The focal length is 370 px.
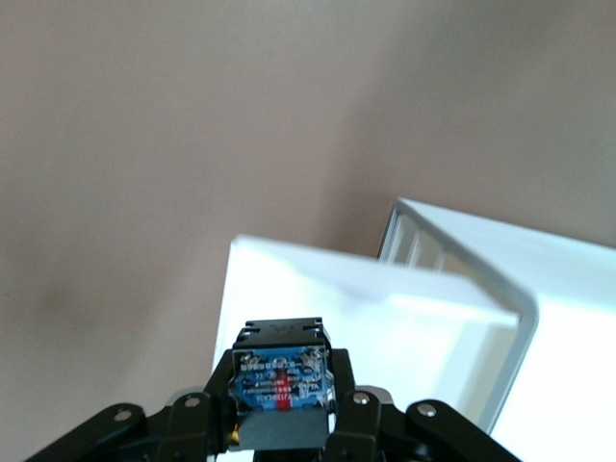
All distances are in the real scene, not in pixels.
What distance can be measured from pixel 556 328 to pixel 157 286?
434 millimetres

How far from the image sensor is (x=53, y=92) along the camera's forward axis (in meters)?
0.407

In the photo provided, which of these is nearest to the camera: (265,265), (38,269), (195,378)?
(265,265)

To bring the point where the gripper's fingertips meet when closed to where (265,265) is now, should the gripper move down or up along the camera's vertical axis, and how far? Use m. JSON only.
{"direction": "up", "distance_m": 0.039}

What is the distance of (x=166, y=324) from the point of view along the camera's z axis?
0.499 m

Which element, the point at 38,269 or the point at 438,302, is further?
the point at 38,269

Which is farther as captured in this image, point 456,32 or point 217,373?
point 456,32

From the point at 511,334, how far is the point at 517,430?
0.063 meters

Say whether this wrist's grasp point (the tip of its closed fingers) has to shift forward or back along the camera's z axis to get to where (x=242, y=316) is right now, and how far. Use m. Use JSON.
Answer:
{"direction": "forward", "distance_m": 0.088}

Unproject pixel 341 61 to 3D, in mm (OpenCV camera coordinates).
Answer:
(34, -190, 411)

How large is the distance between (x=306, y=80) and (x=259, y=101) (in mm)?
58

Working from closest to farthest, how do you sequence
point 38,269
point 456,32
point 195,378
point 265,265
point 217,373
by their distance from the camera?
1. point 217,373
2. point 265,265
3. point 456,32
4. point 38,269
5. point 195,378

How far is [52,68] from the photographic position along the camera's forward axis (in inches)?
15.75

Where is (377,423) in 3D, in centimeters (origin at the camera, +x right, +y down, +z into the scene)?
(1.9, 5.4, 10.4)

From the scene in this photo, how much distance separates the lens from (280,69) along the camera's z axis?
0.411 metres

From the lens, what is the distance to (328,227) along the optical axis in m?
0.467

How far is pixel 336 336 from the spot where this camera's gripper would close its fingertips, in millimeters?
102

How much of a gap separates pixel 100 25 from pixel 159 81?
7.8 centimetres

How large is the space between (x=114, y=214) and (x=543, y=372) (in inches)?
17.91

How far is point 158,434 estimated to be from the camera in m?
0.107

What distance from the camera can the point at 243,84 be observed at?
414 mm

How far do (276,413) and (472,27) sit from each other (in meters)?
0.442

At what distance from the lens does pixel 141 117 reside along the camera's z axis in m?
0.419

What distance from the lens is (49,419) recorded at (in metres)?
0.538

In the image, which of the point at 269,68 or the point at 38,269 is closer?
the point at 269,68

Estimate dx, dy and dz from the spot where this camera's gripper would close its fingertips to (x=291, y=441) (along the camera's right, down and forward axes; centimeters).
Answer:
(0.4, 1.6, -3.0)

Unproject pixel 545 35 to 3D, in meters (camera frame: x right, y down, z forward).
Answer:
(0.262, -0.220, 0.411)
